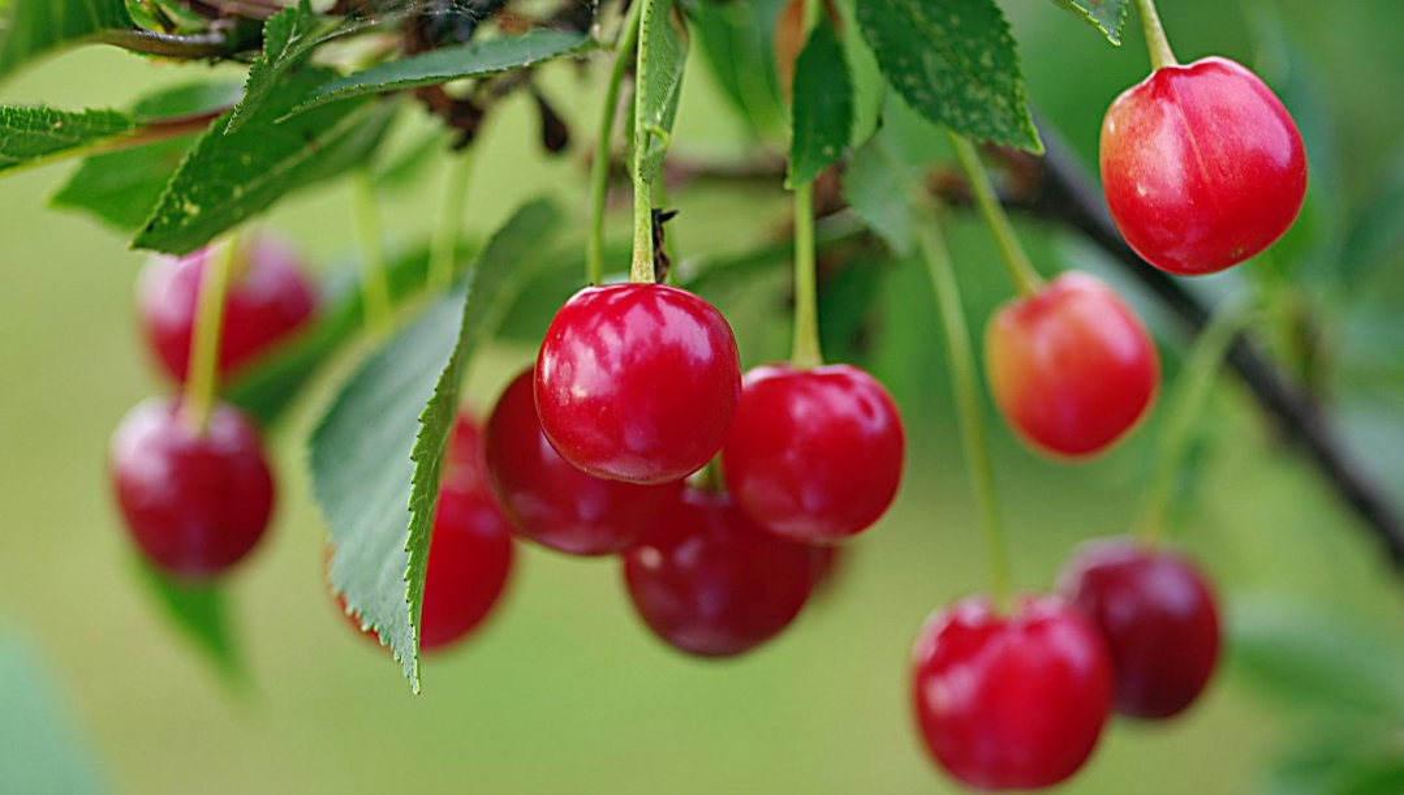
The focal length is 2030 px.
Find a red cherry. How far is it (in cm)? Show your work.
Pixel: (1202, 167)
Endpoints: (1191, 64), (1213, 271)
Span in the image = sqrt((1213 - 1191)^2 + (271 - 64)^2) = 208 px
True span ≈ 1.7 cm
Distance = focal length * true span / span in the image = 2030 * 1.7 / 208 = 16.6 cm
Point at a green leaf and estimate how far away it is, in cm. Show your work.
Pixel: (407, 441)
Endpoints: (347, 601), (528, 205)
Span in the image = sqrt((528 - 347)^2 + (601 - 205)^2) = 435 px
True span ≈ 4.3 cm
Distance = focal length * true span / span in the image = 2030 * 4.3 / 435 = 20.1 cm
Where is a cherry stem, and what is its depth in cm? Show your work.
Pixel: (968, 400)
Endpoints: (931, 213), (1004, 602)
Span in the image = sqrt((1004 - 931)^2 + (602 - 213)^2) = 396 px
True span ≈ 4.7 cm
Distance = focal length * true span / span in the image = 2030 * 4.7 / 396 = 24.1 cm
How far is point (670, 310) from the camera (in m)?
0.170
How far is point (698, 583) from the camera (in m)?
0.209
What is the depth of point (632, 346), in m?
0.168
